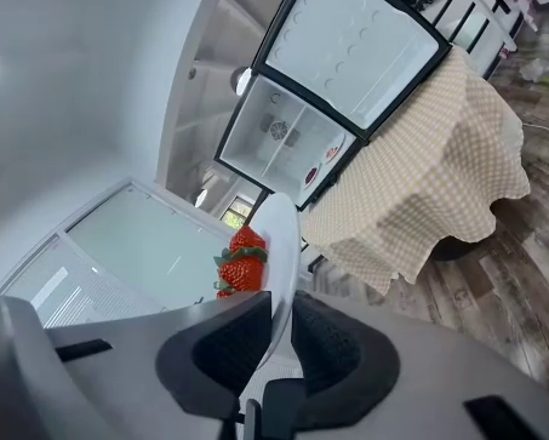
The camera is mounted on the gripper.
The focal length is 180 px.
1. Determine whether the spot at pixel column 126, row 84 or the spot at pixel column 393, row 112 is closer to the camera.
the spot at pixel column 393, row 112
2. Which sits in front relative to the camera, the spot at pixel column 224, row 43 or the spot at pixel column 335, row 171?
the spot at pixel column 335, row 171
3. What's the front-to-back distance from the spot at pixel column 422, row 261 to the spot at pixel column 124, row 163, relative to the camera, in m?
1.38 meters
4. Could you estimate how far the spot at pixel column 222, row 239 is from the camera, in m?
1.93 meters
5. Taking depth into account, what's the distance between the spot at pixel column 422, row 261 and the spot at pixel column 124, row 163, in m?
2.72 meters
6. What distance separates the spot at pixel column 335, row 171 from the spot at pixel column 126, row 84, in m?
2.22 meters
